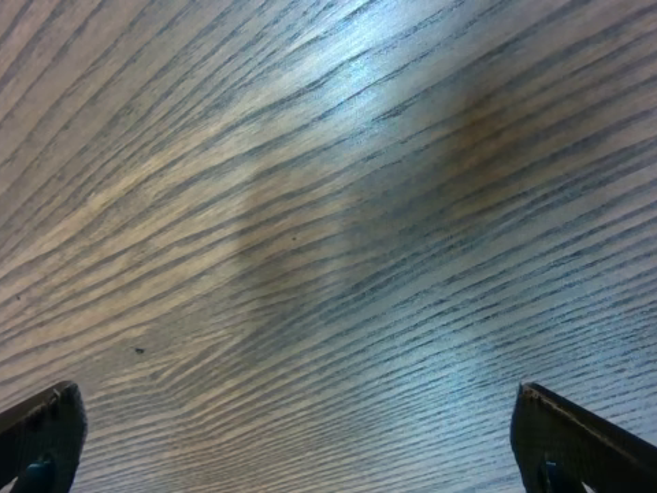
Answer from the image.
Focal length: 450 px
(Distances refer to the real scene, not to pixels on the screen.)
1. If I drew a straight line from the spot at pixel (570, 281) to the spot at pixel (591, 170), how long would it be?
3.3 centimeters
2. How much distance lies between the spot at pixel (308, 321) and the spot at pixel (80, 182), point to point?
9.9 centimeters
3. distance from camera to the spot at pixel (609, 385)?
14.5 centimeters
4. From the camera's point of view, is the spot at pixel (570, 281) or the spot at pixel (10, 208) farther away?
The spot at pixel (10, 208)
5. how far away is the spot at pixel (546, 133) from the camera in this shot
12.3 centimeters
